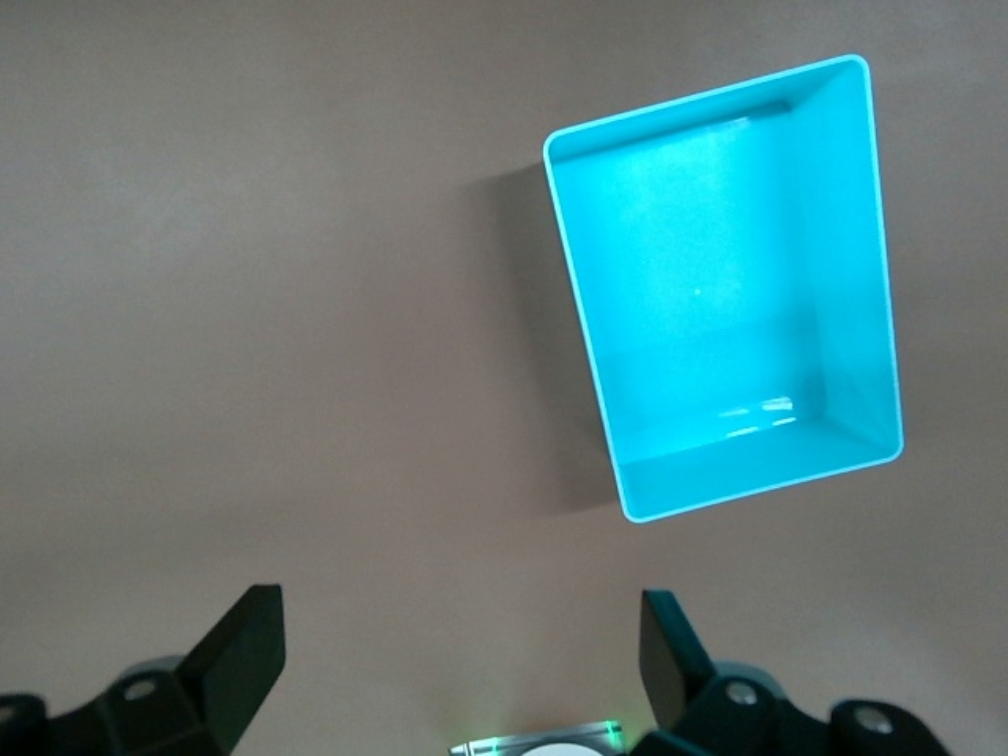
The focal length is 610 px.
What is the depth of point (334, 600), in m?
0.64
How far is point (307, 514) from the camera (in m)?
0.61
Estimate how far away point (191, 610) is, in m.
0.64
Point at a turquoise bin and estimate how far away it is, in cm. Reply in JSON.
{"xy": [718, 213], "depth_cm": 55.3}
